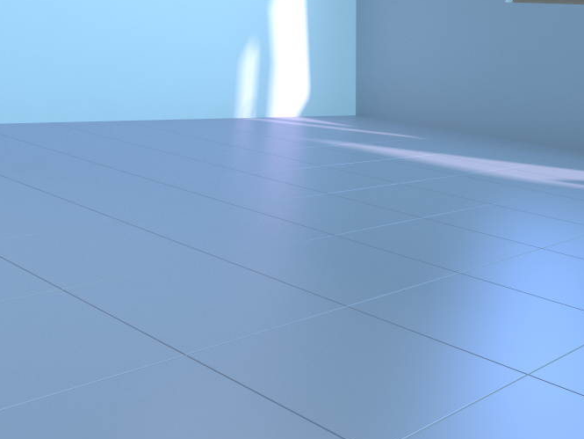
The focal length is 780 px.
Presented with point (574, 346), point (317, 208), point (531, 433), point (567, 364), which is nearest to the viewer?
point (531, 433)

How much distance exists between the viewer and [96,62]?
3.65 m

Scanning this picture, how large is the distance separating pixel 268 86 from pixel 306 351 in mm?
3370

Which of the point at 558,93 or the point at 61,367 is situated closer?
the point at 61,367

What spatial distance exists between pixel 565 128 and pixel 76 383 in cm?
360

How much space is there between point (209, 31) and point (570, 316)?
2.97 meters

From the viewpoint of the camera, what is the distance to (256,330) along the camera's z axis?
129 centimetres

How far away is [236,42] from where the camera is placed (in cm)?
422

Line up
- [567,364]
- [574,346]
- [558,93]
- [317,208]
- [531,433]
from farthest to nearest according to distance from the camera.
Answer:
1. [558,93]
2. [317,208]
3. [574,346]
4. [567,364]
5. [531,433]

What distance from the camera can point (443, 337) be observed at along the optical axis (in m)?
1.34

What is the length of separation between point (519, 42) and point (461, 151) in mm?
921

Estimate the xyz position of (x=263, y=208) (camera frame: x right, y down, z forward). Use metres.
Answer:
(-0.08, -0.03, 2.19)

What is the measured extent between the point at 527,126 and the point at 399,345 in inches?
128

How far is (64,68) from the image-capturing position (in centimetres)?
354

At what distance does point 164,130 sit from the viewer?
11.8ft

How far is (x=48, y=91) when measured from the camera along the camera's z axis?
3.51 meters

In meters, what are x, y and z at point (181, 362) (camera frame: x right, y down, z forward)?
(-0.16, 0.21, 1.13)

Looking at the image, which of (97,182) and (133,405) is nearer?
(133,405)

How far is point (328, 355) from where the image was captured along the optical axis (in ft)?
3.97

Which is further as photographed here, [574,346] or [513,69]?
[513,69]

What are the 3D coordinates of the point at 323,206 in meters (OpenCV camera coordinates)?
(0.09, -0.04, 2.28)

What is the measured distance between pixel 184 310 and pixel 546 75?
3.33 meters

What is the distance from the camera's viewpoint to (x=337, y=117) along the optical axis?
15.8 ft
